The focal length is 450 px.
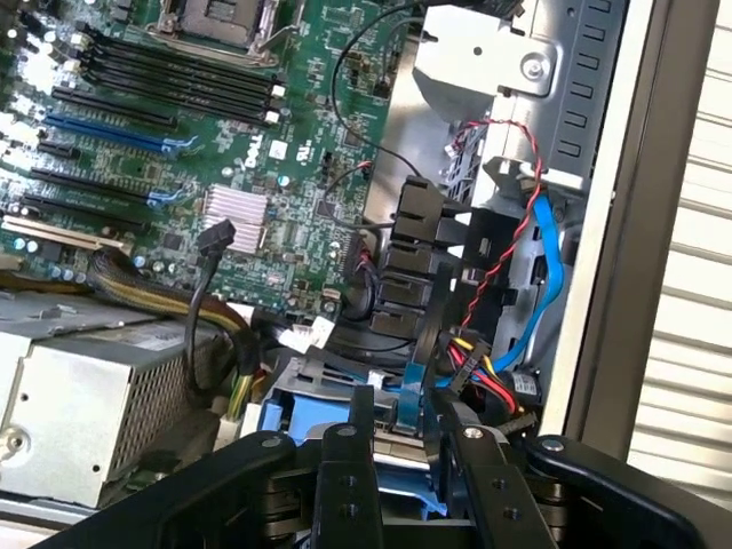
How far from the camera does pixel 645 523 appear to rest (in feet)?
0.274

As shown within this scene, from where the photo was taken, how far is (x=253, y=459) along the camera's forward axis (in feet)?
0.317

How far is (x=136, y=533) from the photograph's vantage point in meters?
0.073

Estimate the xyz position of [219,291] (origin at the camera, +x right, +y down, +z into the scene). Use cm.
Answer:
(-11.3, 0.9, 34.5)

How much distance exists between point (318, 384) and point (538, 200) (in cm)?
14.9

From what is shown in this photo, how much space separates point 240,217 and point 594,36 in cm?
27.0

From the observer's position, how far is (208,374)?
30.7 centimetres

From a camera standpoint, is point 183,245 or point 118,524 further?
point 183,245

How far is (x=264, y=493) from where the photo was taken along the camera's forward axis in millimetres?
98

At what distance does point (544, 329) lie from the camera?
0.797 feet

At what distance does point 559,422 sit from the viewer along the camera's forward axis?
0.204 meters

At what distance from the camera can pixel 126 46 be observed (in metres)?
0.342

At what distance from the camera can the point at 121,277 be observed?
260mm

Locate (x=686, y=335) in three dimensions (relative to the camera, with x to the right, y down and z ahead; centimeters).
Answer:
(28.3, 5.0, 39.2)

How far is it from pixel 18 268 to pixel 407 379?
316 mm

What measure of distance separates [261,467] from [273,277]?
0.857ft

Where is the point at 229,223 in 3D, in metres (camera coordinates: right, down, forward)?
(-0.088, -0.036, 0.291)

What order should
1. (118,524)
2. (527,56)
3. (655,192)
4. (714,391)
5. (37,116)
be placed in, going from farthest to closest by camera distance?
(714,391) → (37,116) → (527,56) → (655,192) → (118,524)

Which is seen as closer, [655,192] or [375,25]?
[655,192]

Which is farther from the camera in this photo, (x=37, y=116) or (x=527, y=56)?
(x=37, y=116)

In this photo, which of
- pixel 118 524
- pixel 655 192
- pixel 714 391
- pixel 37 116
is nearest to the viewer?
pixel 118 524

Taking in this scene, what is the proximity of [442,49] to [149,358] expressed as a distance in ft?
0.797

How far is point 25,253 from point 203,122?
164mm
